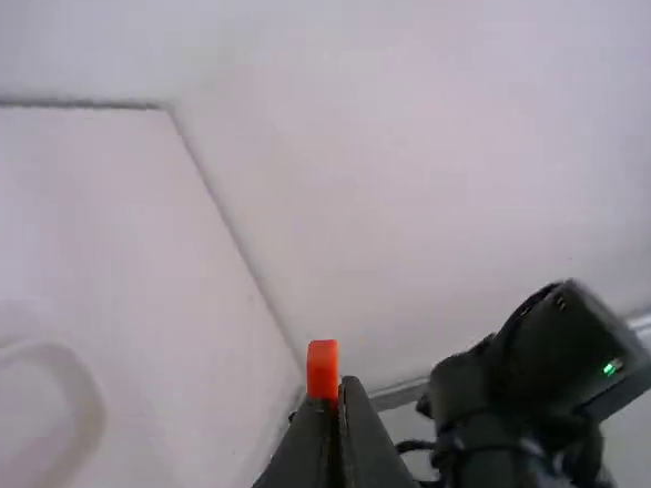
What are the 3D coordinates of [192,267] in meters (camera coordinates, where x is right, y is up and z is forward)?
(-0.242, -0.043, 0.792)

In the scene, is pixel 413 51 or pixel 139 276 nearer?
pixel 139 276

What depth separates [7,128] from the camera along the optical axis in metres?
0.545

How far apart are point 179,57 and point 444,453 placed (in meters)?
0.705

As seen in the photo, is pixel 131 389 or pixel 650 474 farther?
pixel 650 474

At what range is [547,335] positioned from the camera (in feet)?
0.753

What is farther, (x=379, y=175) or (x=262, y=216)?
(x=262, y=216)

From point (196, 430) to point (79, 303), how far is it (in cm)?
25.6

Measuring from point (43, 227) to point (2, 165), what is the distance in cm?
8.4

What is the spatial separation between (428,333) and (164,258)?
56.7 centimetres

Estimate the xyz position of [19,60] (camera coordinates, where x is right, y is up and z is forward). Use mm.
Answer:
(-348, 209, 495)

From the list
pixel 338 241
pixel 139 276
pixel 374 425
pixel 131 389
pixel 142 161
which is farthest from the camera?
pixel 338 241

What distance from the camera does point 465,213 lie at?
861 mm

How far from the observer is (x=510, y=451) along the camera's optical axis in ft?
0.703

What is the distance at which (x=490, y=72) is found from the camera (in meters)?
0.782

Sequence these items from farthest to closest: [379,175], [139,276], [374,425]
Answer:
[379,175]
[139,276]
[374,425]

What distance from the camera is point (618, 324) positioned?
23.1 cm

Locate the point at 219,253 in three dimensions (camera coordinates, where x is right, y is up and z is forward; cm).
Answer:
(-21.8, -1.9, 89.4)

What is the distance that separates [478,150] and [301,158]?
352 millimetres

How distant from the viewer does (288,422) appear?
0.887 m

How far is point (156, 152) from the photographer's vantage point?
83.0 cm

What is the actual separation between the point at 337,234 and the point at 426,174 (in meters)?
0.222

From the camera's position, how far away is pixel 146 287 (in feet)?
2.183
